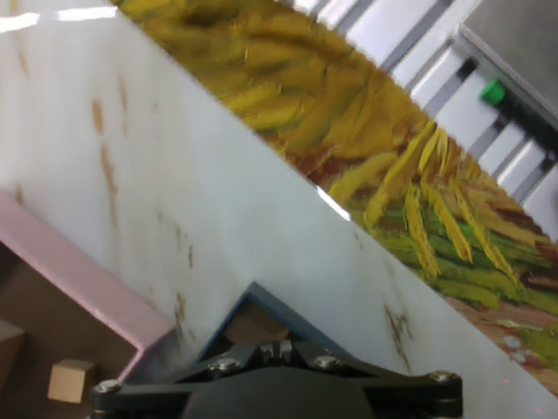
What's the straight distance from the point at (541, 115) over to the point at (164, 200)? Measure in centimetres. Reply in plain English.
Answer: Just about 24.4cm.
Where along the depth axis is the point at (520, 107), counting from the camera? Measure in centimetres. Reply in plain English.
Answer: Approximately 33.6cm.
Work out how far the point at (1, 128) is from the camera's viewpoint. Measure in centimetres. Reply in plain English.
Answer: Roughly 33.7cm.
i need the depth for the point at (92, 160)
Measure in centimetres. Reply in plain English.
Answer: About 33.6cm from the camera.
